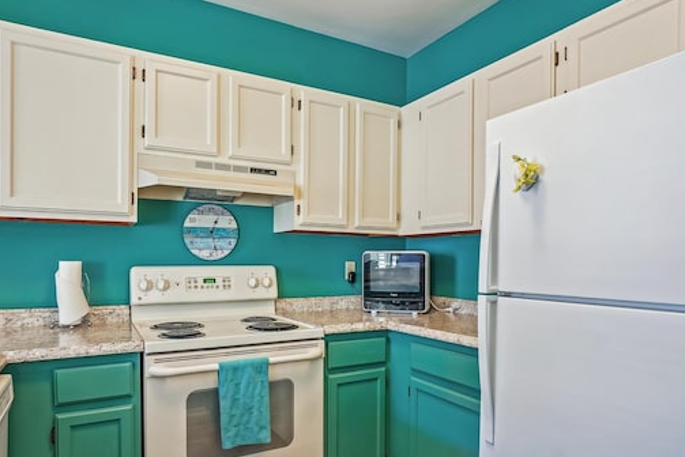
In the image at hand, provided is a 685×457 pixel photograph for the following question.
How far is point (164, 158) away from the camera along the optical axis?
1.97 meters

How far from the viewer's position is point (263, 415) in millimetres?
1722

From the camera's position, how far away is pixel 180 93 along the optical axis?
2.03 meters

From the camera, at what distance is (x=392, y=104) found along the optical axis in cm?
306

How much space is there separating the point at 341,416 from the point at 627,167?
1583mm

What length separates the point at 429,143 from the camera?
97.4 inches

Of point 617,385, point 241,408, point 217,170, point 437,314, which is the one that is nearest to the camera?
point 617,385

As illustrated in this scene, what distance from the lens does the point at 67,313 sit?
1789 millimetres

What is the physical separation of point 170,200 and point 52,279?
661 mm

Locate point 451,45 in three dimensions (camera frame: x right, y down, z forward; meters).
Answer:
(0.67, -1.13, 2.78)

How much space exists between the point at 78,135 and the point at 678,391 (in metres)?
2.17

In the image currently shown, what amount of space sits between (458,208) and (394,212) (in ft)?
1.59

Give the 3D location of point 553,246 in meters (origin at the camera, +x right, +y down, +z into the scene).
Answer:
(0.59, 0.05, 1.26)

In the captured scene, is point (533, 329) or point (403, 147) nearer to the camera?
point (533, 329)

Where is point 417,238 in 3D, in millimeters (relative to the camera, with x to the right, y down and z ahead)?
(494, 73, 2919)

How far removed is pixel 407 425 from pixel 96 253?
5.65ft

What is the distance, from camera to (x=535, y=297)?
51.3 inches

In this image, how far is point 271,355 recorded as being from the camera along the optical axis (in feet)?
5.93

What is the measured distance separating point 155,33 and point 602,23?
80.3 inches

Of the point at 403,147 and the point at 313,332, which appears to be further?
the point at 403,147

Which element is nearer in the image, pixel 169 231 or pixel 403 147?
pixel 169 231

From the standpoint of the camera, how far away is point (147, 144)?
193 centimetres

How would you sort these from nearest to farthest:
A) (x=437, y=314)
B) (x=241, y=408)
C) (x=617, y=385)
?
(x=617, y=385)
(x=241, y=408)
(x=437, y=314)
